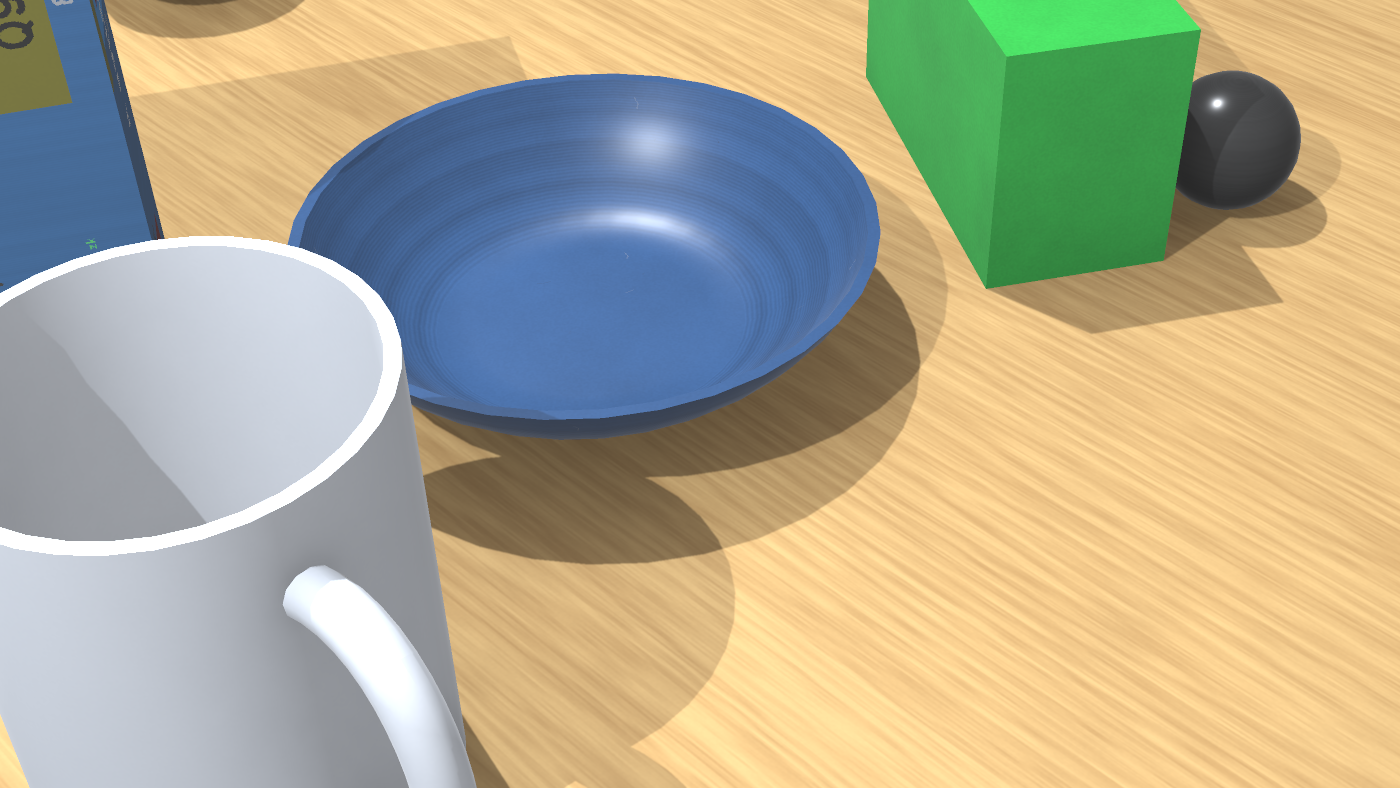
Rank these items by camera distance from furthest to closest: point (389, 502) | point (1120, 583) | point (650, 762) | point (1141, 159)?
1. point (1141, 159)
2. point (1120, 583)
3. point (650, 762)
4. point (389, 502)

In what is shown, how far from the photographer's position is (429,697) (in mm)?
288

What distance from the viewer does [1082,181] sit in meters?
0.48

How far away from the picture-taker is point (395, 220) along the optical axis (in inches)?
19.47

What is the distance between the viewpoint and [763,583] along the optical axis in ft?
1.36

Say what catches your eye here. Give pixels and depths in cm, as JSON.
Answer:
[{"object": "block", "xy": [1041, 124], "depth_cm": 46.5}]

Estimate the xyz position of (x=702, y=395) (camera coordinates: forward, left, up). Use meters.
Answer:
(0.414, -0.001, 0.000)

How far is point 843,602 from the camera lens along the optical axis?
410 mm

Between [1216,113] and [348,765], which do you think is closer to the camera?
[348,765]

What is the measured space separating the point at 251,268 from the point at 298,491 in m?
0.07

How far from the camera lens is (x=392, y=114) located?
0.57 meters

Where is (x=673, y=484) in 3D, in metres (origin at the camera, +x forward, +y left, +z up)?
(0.440, 0.006, -0.021)

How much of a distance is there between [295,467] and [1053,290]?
0.697ft

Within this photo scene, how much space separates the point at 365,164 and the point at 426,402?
3.97 inches

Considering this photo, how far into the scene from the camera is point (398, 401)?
0.31 m

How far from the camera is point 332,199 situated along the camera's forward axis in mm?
481

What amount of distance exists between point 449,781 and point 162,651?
4.9 centimetres

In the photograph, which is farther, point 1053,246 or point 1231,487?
point 1053,246
